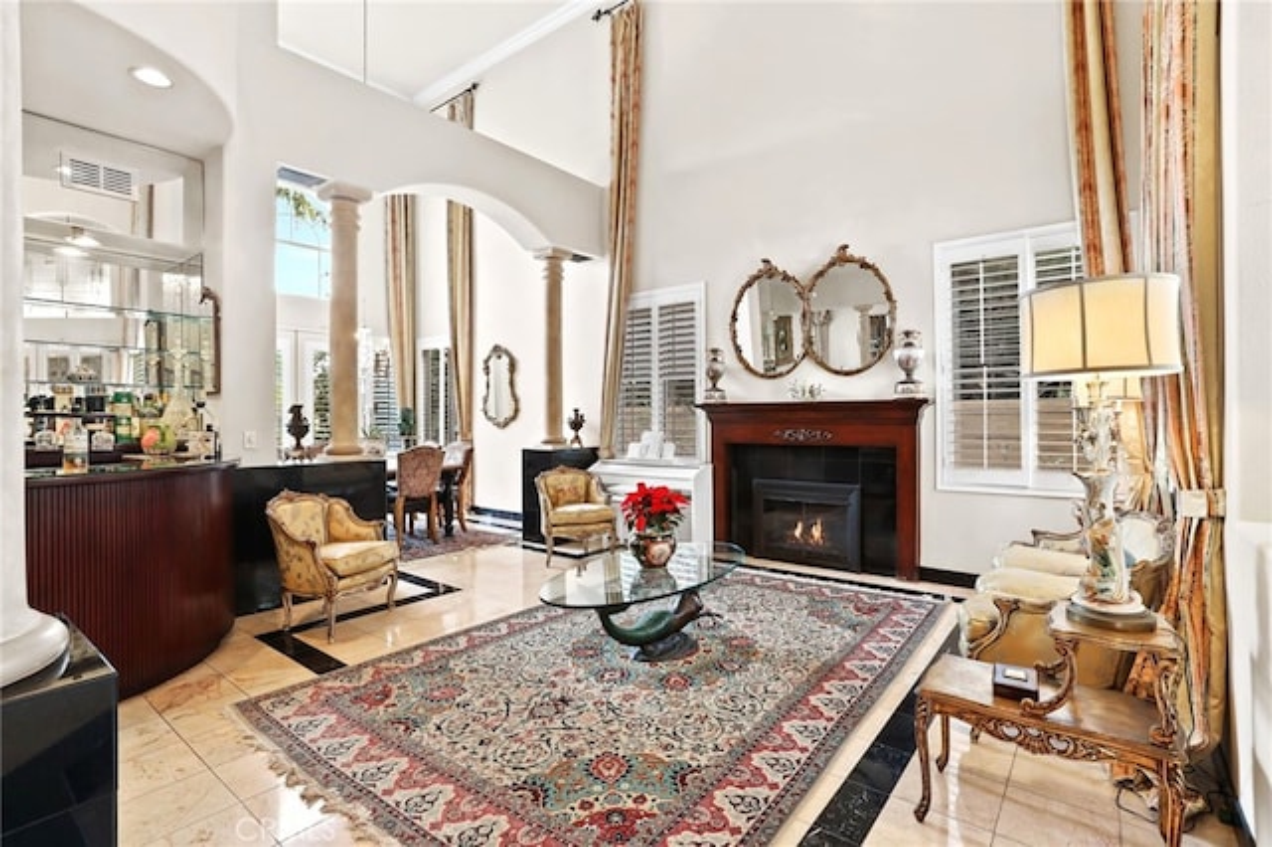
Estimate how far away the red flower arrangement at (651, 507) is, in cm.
362.5
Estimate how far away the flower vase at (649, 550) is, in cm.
363.7
